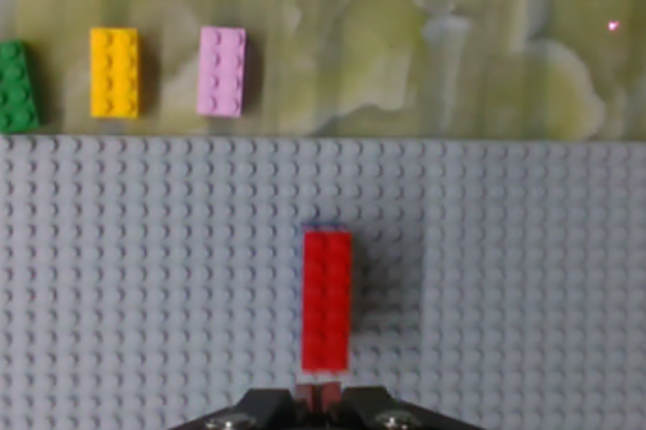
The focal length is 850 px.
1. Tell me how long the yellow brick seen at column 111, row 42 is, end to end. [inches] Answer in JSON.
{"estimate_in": 1.2}
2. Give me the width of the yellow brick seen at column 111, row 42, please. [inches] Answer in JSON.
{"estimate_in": 0.6}
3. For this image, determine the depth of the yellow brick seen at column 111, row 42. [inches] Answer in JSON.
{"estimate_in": 11.8}
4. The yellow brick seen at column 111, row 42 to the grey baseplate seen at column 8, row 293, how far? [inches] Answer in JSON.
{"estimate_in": 3.9}
